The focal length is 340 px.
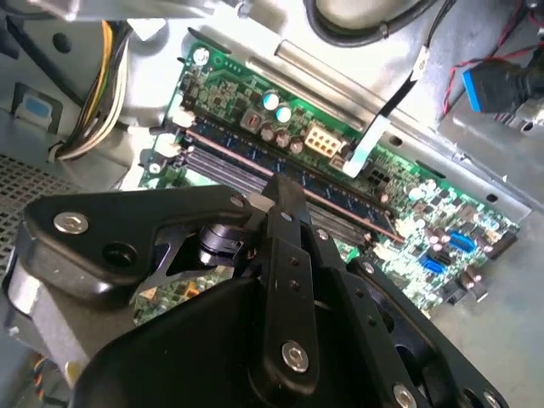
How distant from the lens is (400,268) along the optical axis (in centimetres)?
24.8

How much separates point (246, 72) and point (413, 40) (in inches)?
3.66

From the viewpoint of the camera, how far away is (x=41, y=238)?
0.06 m

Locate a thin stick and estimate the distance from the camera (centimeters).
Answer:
(340, 205), 19.1 centimeters

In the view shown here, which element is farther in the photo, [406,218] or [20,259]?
[406,218]

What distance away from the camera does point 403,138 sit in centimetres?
20.9

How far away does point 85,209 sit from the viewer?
2.95 inches

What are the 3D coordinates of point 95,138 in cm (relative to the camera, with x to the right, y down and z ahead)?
(-10.0, -3.7, 19.0)

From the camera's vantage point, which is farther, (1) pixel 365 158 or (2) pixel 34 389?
(2) pixel 34 389

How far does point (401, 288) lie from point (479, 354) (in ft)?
0.21

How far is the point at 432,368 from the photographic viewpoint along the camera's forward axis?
86 mm

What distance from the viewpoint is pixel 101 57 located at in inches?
7.26

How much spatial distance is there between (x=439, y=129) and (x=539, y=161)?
77mm

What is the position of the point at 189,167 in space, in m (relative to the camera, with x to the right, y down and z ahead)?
(-0.049, -0.021, 0.201)

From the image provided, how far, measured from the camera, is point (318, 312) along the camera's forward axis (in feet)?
0.29

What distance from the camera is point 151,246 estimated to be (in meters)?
0.07

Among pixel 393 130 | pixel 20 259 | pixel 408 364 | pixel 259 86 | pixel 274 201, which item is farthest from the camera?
pixel 393 130

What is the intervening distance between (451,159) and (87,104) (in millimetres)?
225
